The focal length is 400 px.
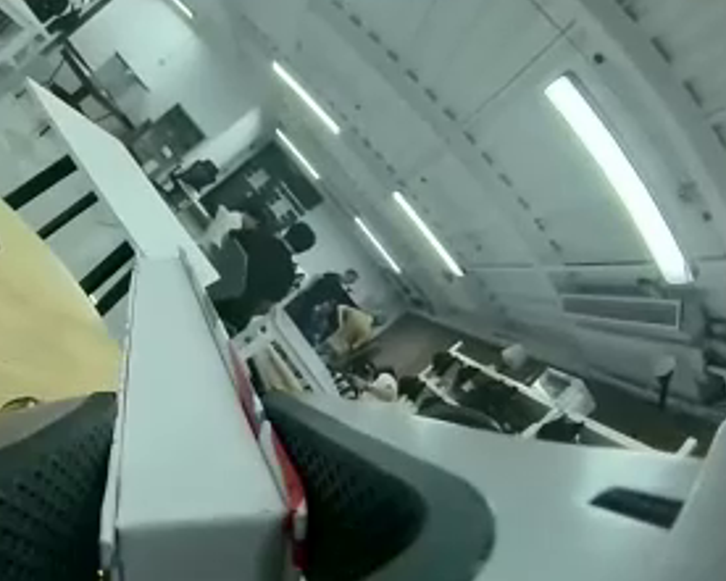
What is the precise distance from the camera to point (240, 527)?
0.234 ft

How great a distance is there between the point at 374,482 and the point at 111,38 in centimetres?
569.6

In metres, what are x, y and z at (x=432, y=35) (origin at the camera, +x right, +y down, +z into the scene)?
(0.669, -1.863, 2.843)

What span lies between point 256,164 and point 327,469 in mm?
5151

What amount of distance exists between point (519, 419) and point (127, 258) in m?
3.192

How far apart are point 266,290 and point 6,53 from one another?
2.129 meters

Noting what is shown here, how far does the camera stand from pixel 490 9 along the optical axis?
2.248 m

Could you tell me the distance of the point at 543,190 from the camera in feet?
10.990

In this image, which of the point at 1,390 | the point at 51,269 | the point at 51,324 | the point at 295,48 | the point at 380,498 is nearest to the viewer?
the point at 380,498

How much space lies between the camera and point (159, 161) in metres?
4.157

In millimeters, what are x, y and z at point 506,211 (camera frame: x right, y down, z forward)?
(1317, -665, 3824)

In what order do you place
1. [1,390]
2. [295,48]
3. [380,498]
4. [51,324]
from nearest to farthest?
[380,498]
[1,390]
[51,324]
[295,48]

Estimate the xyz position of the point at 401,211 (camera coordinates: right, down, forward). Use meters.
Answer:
(0.502, -0.973, 5.254)

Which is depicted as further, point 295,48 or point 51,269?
point 295,48

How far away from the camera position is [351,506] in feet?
0.279

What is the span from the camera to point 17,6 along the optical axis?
3.359 feet

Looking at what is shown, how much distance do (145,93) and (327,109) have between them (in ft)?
7.474

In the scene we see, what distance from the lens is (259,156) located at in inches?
188.94

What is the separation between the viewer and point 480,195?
4121mm

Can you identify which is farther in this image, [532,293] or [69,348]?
[532,293]

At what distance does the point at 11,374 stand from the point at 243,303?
2.335m

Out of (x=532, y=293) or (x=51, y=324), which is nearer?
(x=51, y=324)

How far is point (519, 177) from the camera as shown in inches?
136.99
